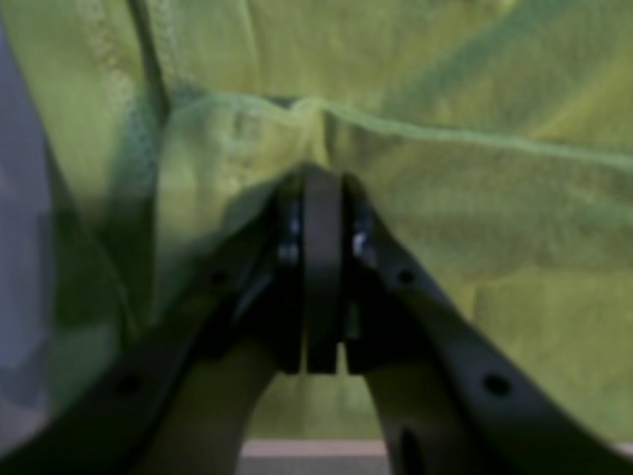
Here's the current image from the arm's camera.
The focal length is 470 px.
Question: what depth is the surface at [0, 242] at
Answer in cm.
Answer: 13 centimetres

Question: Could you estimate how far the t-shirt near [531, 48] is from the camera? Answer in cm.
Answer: 12 centimetres

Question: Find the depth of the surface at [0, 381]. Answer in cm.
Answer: 14 centimetres

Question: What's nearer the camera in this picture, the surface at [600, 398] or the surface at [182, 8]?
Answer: The surface at [182, 8]

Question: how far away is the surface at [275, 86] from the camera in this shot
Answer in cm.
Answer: 12 centimetres

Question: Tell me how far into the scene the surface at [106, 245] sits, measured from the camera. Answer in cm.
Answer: 12 centimetres

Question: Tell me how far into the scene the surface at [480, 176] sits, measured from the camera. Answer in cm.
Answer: 12 centimetres

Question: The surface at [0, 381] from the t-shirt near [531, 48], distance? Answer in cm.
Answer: 18 centimetres

